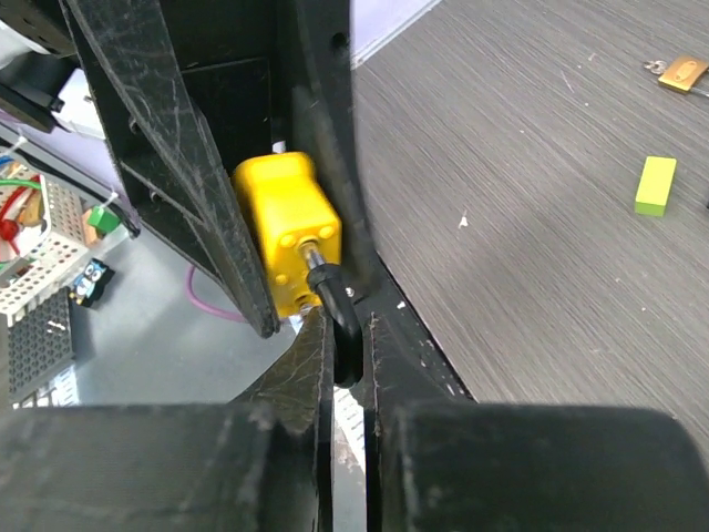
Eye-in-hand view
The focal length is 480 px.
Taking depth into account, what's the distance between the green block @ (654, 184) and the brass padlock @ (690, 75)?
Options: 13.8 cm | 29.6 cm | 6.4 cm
13.8 cm
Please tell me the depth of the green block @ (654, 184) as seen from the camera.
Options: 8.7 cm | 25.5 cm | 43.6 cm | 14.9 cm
43.6 cm
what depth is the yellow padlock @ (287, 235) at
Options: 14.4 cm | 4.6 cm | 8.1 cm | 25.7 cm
14.4 cm
